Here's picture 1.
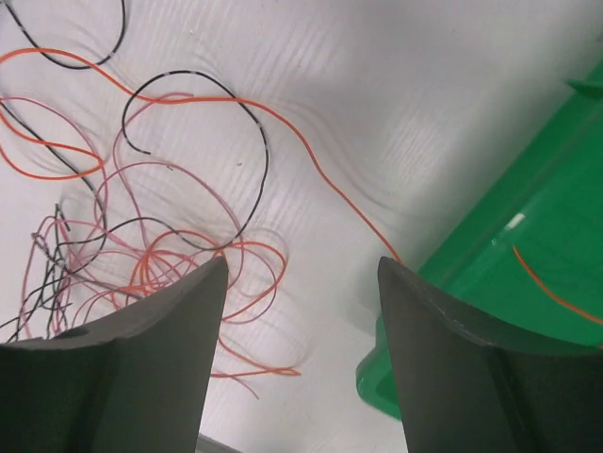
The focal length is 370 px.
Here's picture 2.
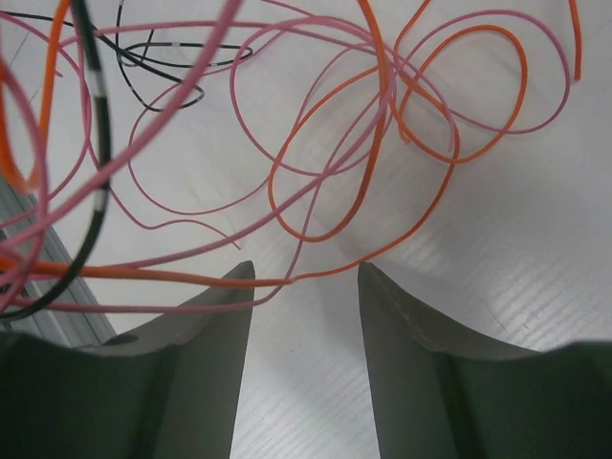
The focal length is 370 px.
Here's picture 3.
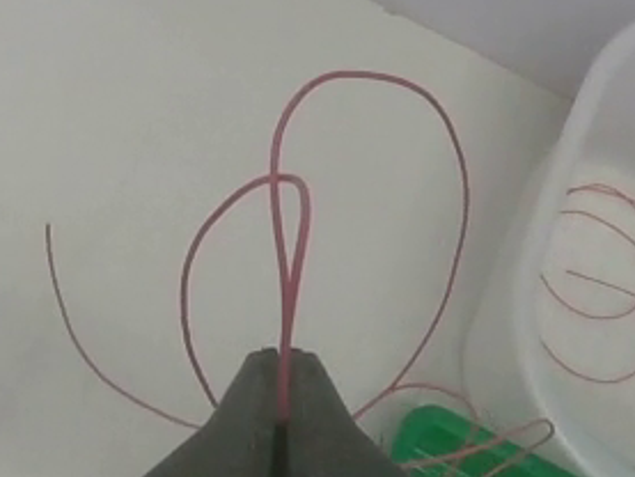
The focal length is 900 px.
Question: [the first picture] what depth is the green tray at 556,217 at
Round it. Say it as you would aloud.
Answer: twenty-five centimetres

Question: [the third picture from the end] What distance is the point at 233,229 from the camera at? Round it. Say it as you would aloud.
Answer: twenty-seven centimetres

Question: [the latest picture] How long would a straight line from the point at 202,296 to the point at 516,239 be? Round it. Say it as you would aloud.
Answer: nineteen centimetres

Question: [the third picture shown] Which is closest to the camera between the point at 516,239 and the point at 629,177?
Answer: the point at 516,239

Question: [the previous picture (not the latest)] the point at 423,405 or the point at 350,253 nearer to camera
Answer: the point at 423,405

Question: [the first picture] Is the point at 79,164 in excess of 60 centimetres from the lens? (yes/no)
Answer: no

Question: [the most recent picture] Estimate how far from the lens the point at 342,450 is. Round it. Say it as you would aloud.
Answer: ten centimetres

